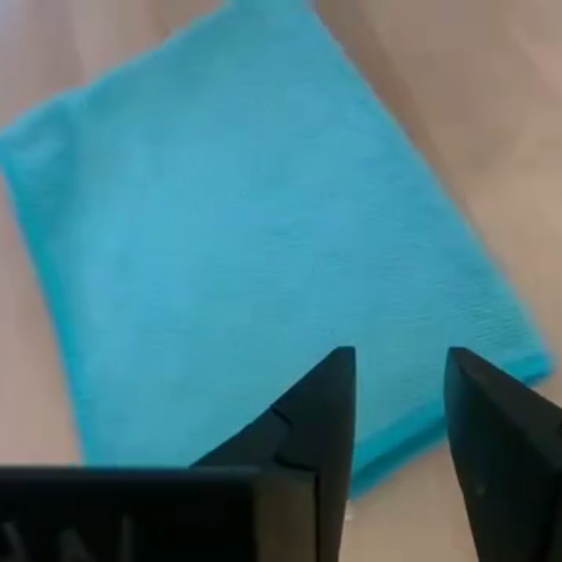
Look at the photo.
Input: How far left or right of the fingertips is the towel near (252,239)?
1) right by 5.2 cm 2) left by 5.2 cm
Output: 2
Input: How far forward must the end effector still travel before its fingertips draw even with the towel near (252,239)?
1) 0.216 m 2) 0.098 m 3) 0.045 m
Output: 2
